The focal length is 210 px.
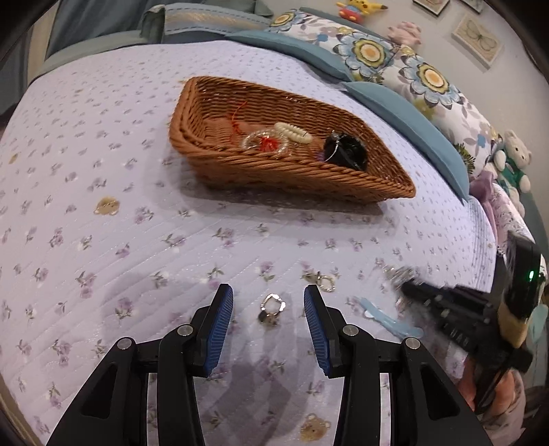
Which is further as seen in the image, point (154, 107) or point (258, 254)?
point (154, 107)

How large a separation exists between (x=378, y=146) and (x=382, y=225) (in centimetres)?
12.6

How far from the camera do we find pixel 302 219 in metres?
0.208

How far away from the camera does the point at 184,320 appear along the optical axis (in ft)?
0.382

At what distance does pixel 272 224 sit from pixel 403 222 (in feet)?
0.718

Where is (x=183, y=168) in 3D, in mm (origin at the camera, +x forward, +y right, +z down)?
(186, -84, -63)

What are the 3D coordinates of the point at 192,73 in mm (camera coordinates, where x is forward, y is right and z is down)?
(347, -173, -357)

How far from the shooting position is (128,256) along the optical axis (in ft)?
0.403

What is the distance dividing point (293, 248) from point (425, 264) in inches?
8.32

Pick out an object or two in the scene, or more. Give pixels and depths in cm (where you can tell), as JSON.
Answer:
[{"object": "cream bead bracelet", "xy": [293, 132]}, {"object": "wicker basket", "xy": [284, 172], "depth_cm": 14.8}, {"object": "small silver charm", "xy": [324, 282], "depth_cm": 17.3}, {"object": "small silver ring", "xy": [271, 308]}, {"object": "pale blue strip", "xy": [394, 326], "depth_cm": 16.7}, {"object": "purple flowered bedspread", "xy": [102, 240], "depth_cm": 11.9}]

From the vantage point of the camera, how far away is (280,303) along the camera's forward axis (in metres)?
0.148

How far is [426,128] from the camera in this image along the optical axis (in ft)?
1.819

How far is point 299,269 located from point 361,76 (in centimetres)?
100.6

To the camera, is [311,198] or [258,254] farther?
[311,198]

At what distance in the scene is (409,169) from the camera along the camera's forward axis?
1.524ft

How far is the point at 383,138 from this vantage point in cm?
50.5

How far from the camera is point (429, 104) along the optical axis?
22.92 inches

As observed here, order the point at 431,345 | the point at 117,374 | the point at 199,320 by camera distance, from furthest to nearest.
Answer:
the point at 431,345 → the point at 199,320 → the point at 117,374
